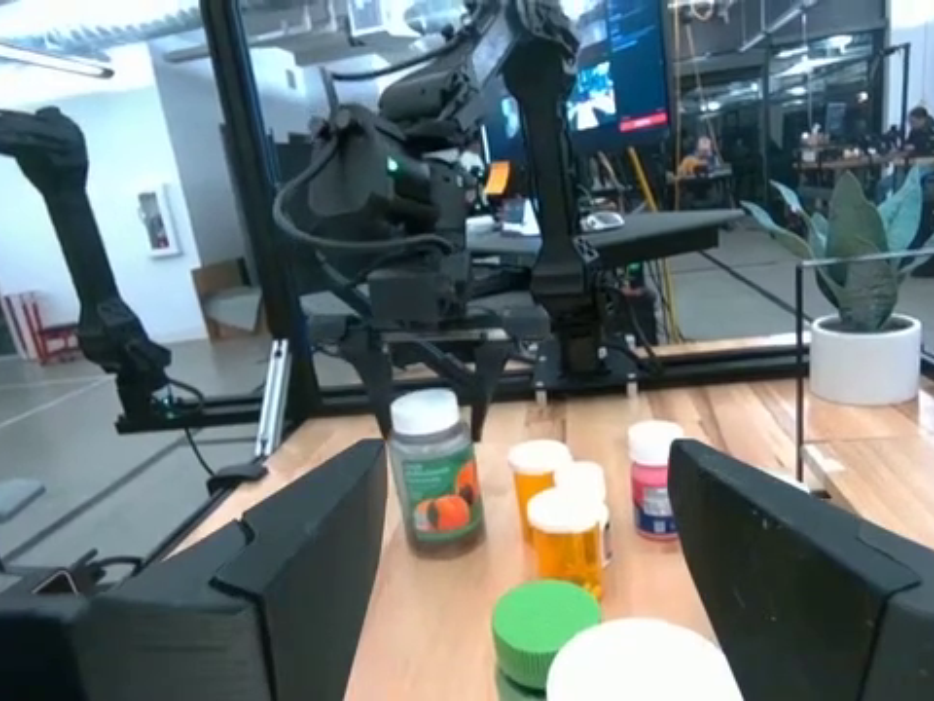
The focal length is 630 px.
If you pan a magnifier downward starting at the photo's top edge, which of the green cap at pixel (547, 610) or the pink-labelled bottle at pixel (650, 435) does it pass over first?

the pink-labelled bottle

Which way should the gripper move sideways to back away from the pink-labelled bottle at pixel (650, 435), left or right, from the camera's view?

left

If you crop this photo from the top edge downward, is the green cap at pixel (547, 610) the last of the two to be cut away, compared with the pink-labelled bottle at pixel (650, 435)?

yes

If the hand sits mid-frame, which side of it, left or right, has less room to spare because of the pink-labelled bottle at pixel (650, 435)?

right

